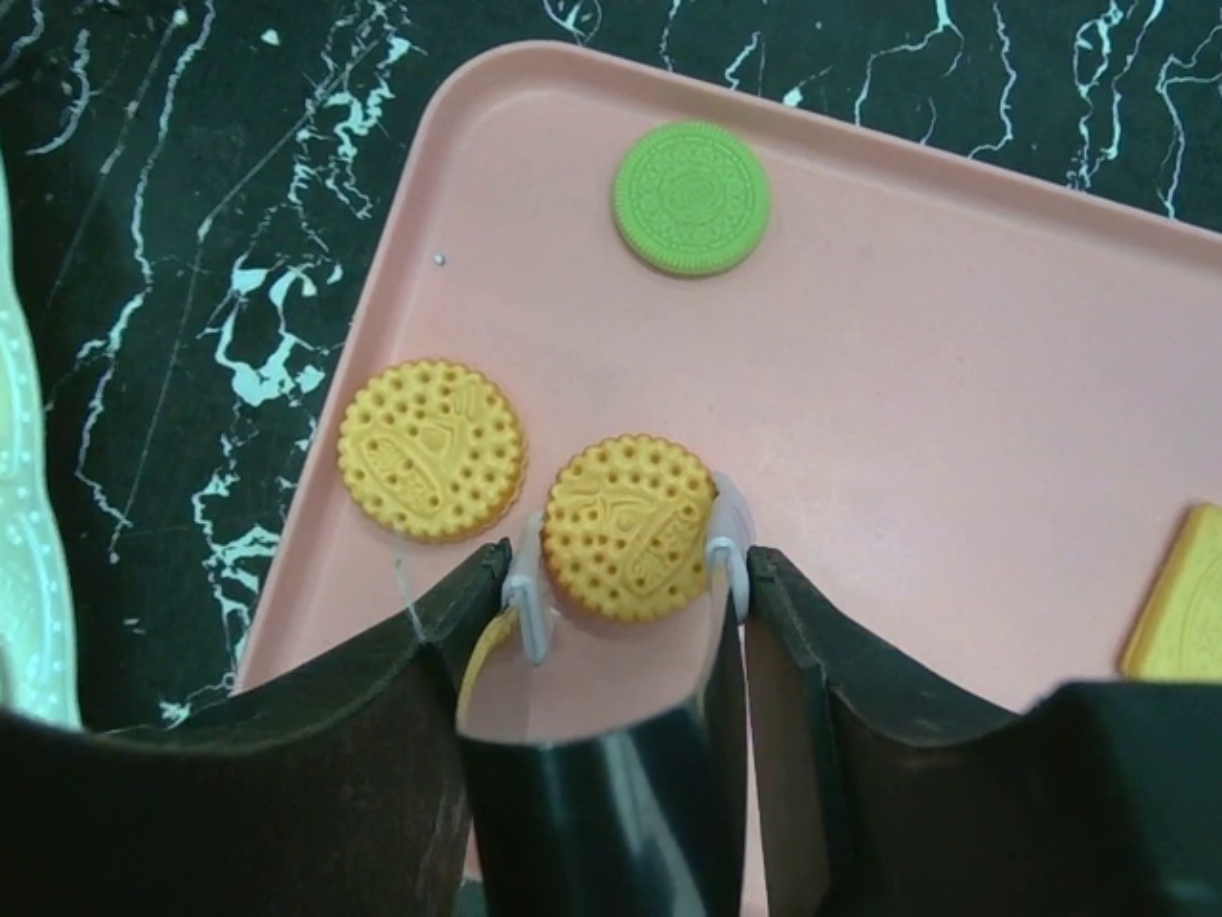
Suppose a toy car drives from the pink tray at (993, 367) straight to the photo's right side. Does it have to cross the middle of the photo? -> No
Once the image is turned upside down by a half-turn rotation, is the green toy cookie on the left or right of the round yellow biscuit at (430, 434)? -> Left
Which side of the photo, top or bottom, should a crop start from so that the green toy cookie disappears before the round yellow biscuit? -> Top
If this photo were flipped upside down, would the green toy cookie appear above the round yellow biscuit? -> No
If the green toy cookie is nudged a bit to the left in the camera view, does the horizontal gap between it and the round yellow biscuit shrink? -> Yes
